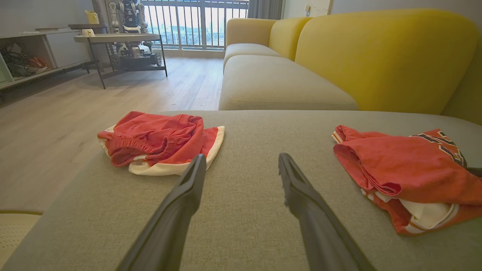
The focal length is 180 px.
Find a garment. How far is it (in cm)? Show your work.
Pixel: (153, 142)
Opposite edges: (99, 140), (219, 148)
Size in pixels = sqrt((219 - 99)**2 + (148 - 140)**2) = 120 px
Actual size ~ 20.3 cm
Depth = focal length * actual size / size in pixels = 180 * 20.3 / 120 = 30.4 cm
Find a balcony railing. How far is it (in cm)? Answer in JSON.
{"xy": [188, 22], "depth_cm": 350.9}
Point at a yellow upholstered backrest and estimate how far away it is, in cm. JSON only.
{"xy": [394, 55], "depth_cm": 62.9}
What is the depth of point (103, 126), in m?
1.188
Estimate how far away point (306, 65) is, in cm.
135.3
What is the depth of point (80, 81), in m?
1.962
